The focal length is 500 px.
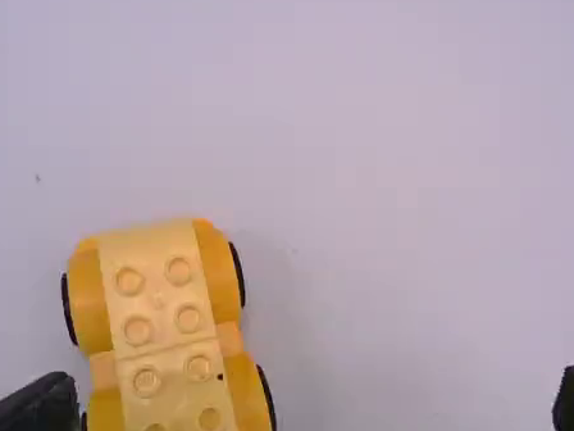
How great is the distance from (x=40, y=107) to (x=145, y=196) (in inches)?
2.36

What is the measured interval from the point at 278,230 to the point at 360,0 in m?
0.145

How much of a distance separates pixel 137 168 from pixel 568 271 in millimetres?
213

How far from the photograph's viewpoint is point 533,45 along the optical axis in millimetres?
295

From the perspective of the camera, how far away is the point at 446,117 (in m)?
0.262

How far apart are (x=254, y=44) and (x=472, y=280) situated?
15.7cm

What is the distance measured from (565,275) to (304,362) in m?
0.142

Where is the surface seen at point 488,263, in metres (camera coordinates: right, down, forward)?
(0.097, 0.023, 0.237)

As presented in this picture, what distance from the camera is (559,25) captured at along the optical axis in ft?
1.005

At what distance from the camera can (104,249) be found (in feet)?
0.544

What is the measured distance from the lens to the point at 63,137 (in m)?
0.217

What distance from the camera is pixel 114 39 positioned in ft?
0.781

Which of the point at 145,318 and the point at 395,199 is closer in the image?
the point at 145,318

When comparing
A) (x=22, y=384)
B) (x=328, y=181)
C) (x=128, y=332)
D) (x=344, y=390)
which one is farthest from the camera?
(x=328, y=181)

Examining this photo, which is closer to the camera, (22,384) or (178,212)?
(22,384)

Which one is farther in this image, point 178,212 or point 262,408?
point 178,212

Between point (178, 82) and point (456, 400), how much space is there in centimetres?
18.9

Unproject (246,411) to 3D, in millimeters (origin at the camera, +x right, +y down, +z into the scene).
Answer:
(-13, 63, 162)

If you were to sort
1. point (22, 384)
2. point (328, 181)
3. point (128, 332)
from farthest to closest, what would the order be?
point (328, 181)
point (22, 384)
point (128, 332)

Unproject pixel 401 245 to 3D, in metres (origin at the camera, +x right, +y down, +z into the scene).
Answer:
(0.053, 0.014, 0.231)

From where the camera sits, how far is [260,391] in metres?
0.168

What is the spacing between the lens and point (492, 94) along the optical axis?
10.79 inches

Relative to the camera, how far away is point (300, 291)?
0.704 ft
